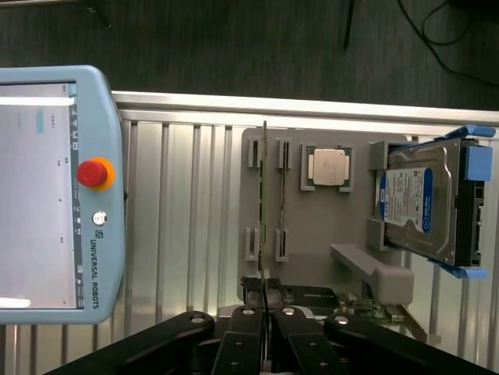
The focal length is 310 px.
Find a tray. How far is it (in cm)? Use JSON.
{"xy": [312, 235], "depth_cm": 38.5}
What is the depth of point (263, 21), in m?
1.228
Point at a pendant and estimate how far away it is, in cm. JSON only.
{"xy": [97, 251], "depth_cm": 34.6}
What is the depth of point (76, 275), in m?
0.353
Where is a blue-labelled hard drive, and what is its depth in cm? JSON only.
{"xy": [417, 203], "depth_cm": 28.7}
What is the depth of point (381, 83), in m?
1.248
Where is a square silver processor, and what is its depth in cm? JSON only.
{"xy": [327, 166], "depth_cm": 37.0}
